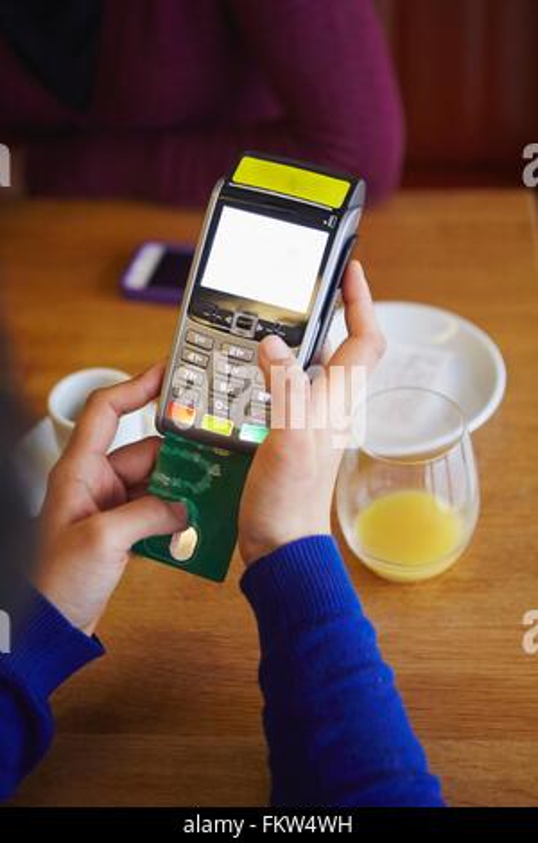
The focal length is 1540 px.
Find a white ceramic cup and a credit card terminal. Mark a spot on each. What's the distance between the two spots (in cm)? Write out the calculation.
White ceramic cup: at (76, 400), depth ~ 94.1 cm
Credit card terminal: at (226, 325), depth ~ 87.4 cm
Difference across the image ~ 10.3 cm
Depth difference = 94.1 - 87.4 = 6.7 cm
Total distance = sqrt(difference across the image**2 + depth difference**2) = sqrt(10.3**2 + 6.7**2) = 12.3 cm
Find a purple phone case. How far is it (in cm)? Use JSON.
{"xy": [156, 291], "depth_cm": 109.1}
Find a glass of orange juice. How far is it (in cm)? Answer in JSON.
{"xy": [409, 485], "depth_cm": 86.2}
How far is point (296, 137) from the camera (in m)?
1.214
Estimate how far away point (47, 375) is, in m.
1.046
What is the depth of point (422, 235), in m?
1.151
